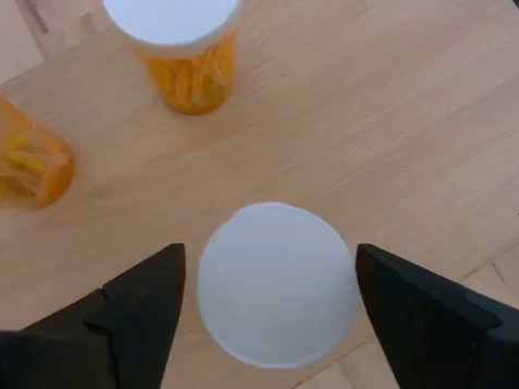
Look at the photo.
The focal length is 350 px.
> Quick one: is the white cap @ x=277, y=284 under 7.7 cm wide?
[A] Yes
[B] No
A
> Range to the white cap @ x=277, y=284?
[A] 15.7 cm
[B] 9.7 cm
B
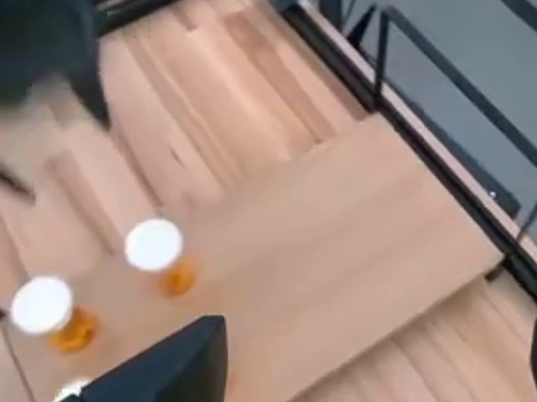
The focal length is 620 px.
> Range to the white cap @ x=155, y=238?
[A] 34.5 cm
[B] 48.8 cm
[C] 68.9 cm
B
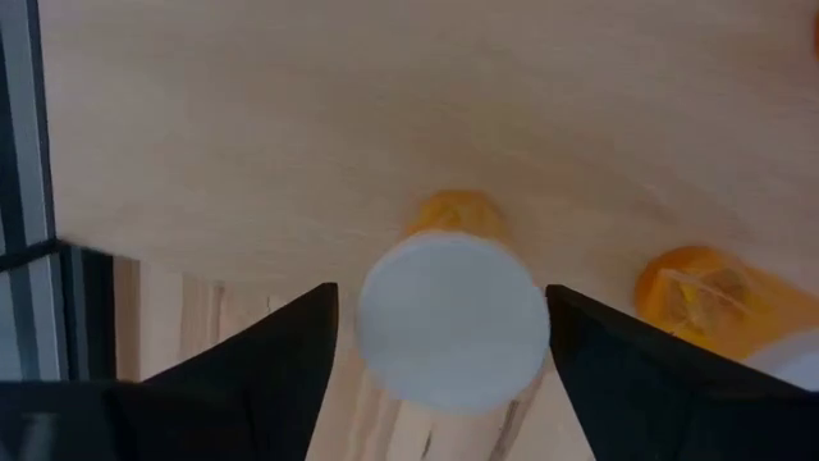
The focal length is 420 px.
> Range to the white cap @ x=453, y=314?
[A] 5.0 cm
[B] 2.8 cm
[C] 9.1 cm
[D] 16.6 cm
C
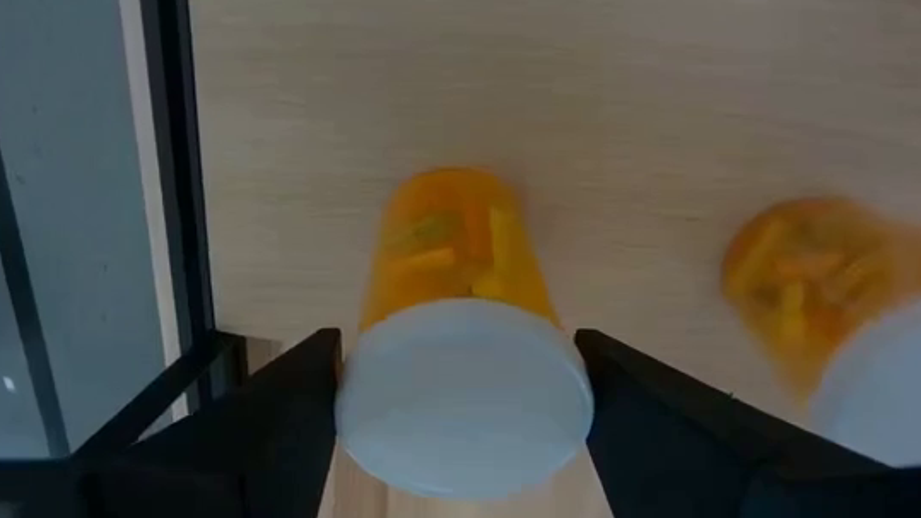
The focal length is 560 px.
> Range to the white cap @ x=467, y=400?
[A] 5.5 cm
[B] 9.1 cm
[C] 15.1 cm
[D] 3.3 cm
B
